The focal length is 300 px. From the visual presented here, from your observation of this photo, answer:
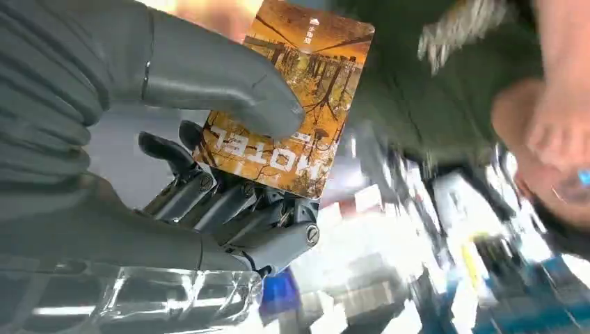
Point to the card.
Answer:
(321,99)

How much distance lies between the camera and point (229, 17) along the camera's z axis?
0.490 m
